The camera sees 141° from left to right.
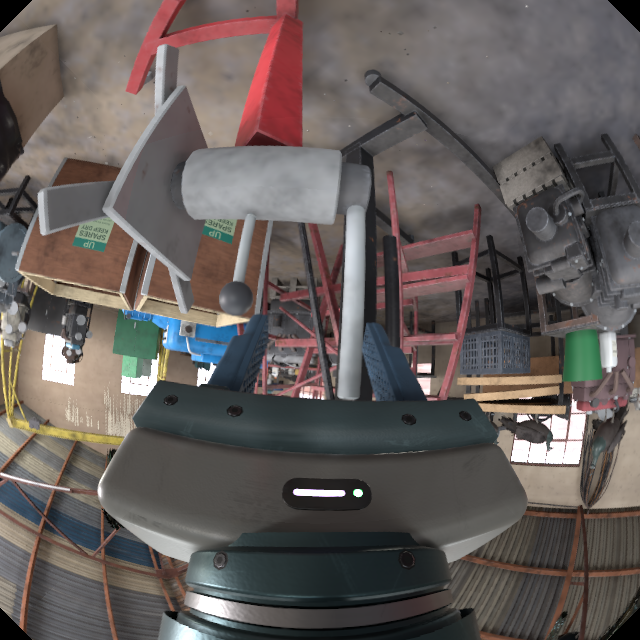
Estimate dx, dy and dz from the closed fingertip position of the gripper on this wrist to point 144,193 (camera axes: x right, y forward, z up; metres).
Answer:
(-0.149, 0.005, 0.117)

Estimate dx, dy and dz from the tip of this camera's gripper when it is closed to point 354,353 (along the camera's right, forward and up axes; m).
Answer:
(0.029, 0.037, -0.018)

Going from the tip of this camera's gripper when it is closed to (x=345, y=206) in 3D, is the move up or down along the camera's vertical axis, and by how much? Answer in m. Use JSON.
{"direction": "up", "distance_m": 0.116}

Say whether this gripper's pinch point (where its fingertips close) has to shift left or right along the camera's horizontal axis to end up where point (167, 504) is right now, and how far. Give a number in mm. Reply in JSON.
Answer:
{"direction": "left", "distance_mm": 29}

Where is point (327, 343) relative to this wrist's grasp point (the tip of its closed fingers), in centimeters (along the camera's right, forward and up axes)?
(4.8, 142.5, -13.7)

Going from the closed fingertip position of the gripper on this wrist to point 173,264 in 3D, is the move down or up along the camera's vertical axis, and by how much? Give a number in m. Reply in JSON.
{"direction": "up", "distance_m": 0.068}

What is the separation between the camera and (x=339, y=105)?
75.7 centimetres

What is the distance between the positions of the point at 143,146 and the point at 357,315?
0.235 meters

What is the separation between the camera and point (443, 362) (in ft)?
14.084

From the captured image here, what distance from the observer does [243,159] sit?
0.196 meters

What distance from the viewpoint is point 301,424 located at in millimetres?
66

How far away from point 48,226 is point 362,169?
10.15 inches

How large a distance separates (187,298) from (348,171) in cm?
25.8

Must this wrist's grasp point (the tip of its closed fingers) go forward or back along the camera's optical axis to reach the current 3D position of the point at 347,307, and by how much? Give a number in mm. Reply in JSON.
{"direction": "forward", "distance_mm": 47}

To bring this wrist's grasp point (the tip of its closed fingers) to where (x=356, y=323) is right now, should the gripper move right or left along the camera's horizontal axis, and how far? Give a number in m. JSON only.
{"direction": "right", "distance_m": 0.031}

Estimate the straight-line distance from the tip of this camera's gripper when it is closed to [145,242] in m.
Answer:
0.175

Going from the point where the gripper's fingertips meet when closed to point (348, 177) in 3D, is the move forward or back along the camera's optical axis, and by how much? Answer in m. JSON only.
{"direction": "forward", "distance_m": 0.049}

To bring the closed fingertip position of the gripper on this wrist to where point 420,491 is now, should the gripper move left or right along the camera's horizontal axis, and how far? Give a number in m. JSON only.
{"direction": "right", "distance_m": 0.025}

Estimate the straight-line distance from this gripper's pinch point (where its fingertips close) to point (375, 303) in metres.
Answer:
0.627

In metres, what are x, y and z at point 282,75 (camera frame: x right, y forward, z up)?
(-0.053, 0.246, 0.343)
